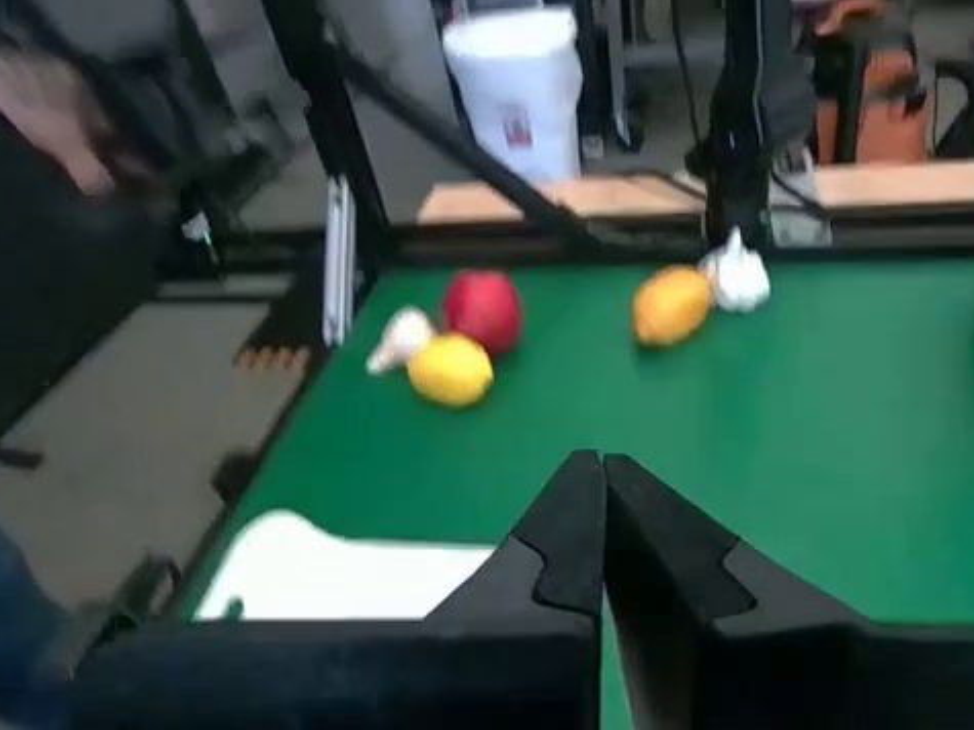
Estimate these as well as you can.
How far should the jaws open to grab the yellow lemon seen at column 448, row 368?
5.7 centimeters
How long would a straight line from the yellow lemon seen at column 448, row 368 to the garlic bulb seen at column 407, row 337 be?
6.4 centimeters
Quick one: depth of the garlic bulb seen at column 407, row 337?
54.9 centimeters
